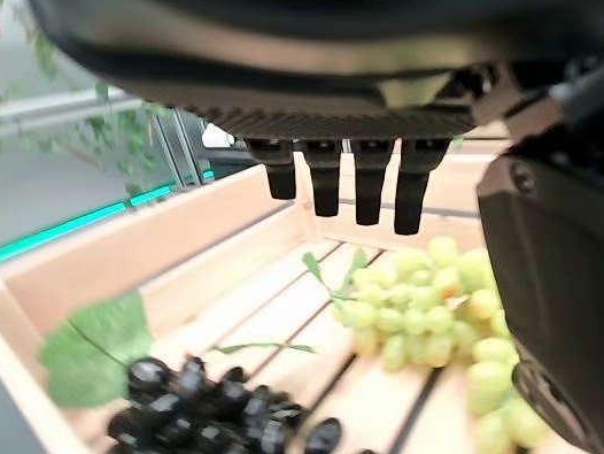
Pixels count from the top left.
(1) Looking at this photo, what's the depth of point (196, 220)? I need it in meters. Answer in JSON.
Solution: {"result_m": 0.396}
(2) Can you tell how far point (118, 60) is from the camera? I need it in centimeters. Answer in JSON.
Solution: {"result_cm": 5.8}
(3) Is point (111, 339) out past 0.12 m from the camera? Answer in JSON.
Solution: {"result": true}
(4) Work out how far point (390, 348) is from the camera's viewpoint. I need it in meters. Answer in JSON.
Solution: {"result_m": 0.269}
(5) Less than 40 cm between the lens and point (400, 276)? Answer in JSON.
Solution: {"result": true}
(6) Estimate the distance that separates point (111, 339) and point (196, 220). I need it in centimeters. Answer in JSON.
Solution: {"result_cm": 17.7}
